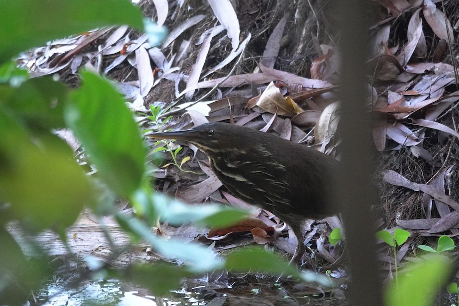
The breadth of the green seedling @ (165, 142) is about 9 centimetres.
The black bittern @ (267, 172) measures 13 centimetres across.
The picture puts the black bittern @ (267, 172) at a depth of 151 centimetres.
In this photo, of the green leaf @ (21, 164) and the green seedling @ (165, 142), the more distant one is the green seedling.
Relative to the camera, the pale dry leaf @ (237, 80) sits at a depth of 191 centimetres.
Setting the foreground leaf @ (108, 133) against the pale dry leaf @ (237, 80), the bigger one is the pale dry leaf.
